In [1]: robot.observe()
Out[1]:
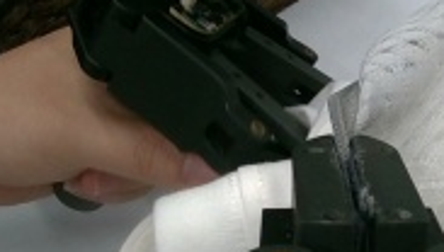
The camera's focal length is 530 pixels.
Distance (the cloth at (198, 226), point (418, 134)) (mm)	87
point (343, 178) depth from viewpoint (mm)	93
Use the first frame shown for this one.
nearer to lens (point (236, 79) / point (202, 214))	point (202, 214)
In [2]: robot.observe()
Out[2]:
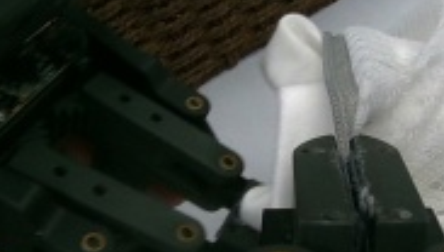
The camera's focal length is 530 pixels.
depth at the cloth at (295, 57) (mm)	148
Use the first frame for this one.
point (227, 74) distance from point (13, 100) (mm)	79
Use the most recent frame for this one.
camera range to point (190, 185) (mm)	159
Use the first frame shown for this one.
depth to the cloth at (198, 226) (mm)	128
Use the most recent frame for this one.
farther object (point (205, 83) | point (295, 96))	point (205, 83)
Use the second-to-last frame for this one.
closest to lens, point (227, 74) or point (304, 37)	point (227, 74)
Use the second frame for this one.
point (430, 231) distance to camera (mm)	81
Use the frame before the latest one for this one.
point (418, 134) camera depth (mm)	172
